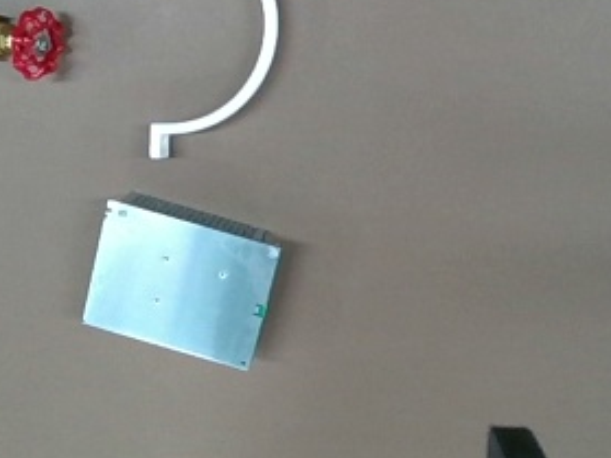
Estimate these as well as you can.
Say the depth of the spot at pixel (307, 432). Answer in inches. That's 27 inches.
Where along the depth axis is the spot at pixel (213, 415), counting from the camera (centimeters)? Estimated at 68 centimeters.
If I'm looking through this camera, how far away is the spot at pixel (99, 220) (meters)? Roughly 0.65 meters from the viewpoint.
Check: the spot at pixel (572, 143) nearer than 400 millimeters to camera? Nope.
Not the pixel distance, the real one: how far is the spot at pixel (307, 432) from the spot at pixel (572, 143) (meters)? Best guess: 0.30 meters.
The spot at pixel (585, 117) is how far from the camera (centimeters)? Maybe 61 centimeters.
